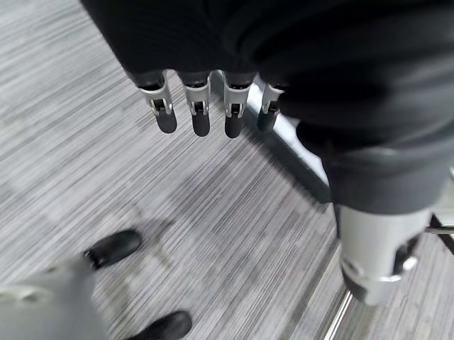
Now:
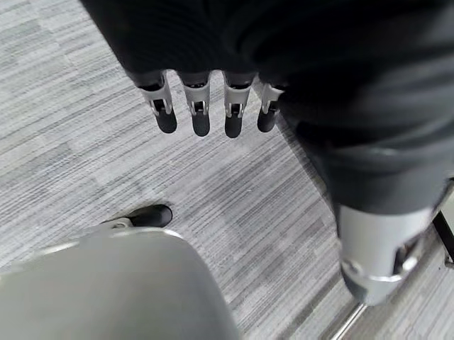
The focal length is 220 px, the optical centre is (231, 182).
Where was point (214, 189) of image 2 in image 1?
[182, 201]
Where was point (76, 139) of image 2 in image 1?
[17, 177]
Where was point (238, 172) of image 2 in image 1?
[204, 179]
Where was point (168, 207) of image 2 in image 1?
[134, 232]
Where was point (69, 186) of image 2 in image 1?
[18, 229]
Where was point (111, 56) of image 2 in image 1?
[45, 83]
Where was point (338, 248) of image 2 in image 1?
[318, 236]
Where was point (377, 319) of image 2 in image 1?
hidden
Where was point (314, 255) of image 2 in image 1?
[297, 247]
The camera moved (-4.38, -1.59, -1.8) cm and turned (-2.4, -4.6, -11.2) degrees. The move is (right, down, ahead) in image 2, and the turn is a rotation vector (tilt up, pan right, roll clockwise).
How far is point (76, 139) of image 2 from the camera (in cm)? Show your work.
In image 1: (17, 177)
Lens distortion: small
Corrected for the turn = (17, 177) rotated by (2.4, 4.6, 11.2) degrees = (53, 131)
Shift in x = 53 - 76 = -23 px
Pixels from centre = 53 - 231 = -178 px
Depth = (focal length × move right - pixels from centre × move ahead) / shift = (220 × (-4.38) - (-178) × (-1.8)) / (-23) = (-963.6 - 320.4) / (-23) = -1284 / (-23) = 55.8 cm
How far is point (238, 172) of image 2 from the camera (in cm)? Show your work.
In image 1: (204, 179)
Lens distortion: small
Corrected for the turn = (204, 179) rotated by (2.4, 4.6, 11.2) degrees = (224, 166)
Shift in x = 224 - 238 = -14 px
Pixels from centre = 224 - 231 = -7 px
Depth = (focal length × move right - pixels from centre × move ahead) / shift = (220 × (-4.38) - (-7) × (-1.8)) / (-14) = (-963.6 - 12.6) / (-14) = -976.2 / (-14) = 69.7 cm
